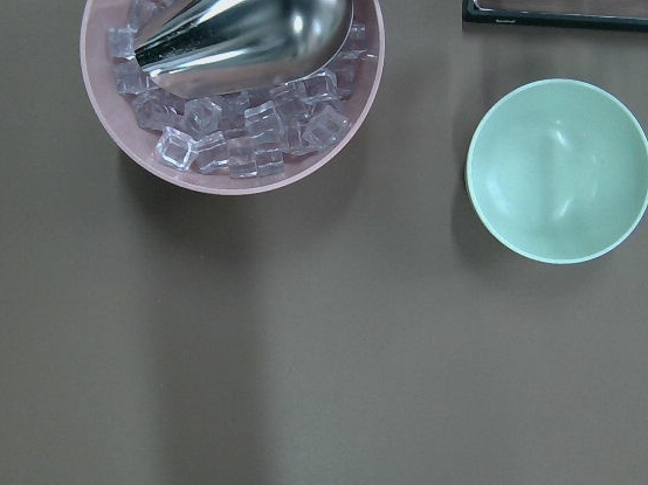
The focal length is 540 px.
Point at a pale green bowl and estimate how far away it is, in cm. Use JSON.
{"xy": [560, 163], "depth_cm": 43.9}
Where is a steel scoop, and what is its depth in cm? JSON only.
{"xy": [269, 20], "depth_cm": 33.9}
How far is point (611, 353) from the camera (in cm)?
43.8
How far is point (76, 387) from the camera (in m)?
0.437
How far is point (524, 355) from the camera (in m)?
0.438
